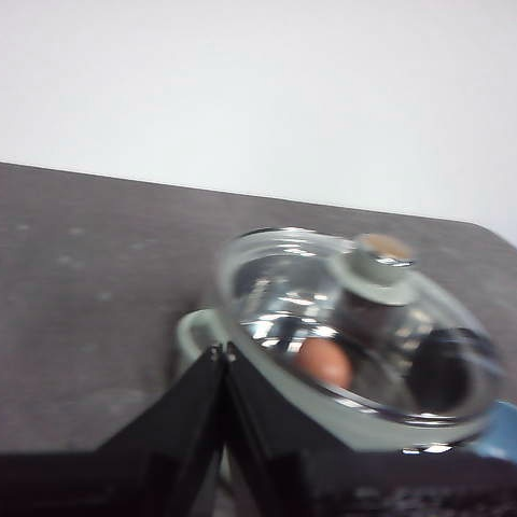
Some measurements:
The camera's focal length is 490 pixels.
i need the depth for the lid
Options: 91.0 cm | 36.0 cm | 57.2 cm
36.0 cm

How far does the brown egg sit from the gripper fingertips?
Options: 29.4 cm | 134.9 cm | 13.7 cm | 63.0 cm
29.4 cm

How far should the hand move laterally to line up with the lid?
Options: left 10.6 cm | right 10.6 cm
right 10.6 cm

